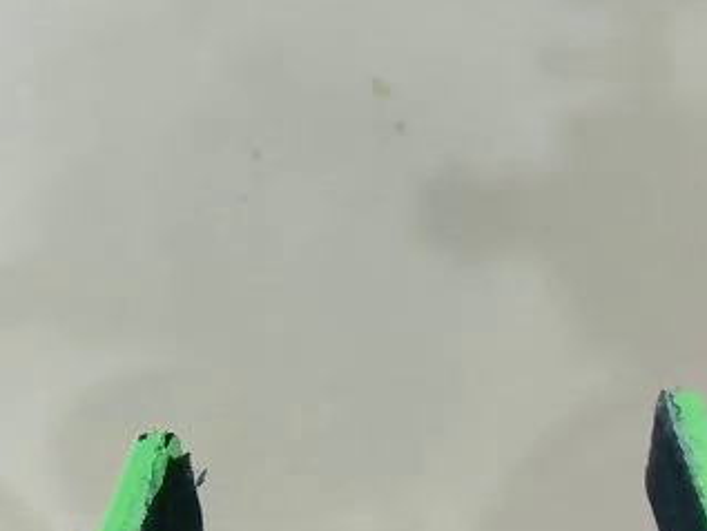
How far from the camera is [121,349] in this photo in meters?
0.44

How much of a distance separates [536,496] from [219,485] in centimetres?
17.5

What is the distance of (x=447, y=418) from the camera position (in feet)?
1.36

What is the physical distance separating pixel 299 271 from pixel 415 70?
11.8cm

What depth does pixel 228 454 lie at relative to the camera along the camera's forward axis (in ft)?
1.44

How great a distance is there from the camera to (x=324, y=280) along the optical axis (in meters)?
0.41

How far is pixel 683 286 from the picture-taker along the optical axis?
38.2cm

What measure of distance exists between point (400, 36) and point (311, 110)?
0.190ft

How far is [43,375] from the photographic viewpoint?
45.5cm

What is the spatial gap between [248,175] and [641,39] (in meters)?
0.21

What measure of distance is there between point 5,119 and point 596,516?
39.7 centimetres

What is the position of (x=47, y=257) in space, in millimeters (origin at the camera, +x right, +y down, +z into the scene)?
(-175, -4, 441)

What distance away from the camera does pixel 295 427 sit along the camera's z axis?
430 mm

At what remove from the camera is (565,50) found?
1.229 ft

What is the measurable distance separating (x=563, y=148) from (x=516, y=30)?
6.2 cm

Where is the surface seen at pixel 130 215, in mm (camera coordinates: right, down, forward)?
(-121, -27, 428)

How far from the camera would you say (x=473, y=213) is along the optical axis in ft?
1.30

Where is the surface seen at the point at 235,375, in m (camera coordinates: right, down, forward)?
(-0.063, 0.060, 0.432)
